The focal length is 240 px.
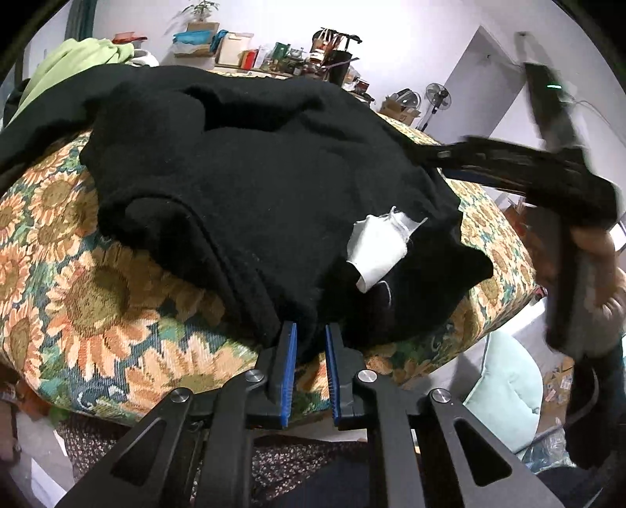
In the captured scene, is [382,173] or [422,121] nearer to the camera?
[382,173]

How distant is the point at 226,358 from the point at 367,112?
348mm

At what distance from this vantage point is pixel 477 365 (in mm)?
906

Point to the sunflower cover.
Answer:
(90, 297)

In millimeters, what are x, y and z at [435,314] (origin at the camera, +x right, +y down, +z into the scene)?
(82, 31, 140)

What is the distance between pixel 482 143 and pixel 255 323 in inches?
7.17

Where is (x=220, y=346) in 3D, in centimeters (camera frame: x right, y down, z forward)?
(-4.0, 3.5, 9.8)

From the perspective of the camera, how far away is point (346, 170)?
19.8 centimetres

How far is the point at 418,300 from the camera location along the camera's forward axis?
0.465 ft

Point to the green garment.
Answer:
[74,63]

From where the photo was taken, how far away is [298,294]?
0.114 metres

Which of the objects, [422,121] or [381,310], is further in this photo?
[422,121]

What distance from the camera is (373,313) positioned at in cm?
12.5

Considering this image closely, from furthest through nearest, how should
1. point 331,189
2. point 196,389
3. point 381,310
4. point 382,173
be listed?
point 382,173 → point 331,189 → point 381,310 → point 196,389

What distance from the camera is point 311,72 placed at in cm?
144.2

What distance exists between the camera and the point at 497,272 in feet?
0.829

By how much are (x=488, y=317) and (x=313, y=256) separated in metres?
0.196

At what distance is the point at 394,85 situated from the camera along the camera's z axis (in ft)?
6.669

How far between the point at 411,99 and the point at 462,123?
3.653ft
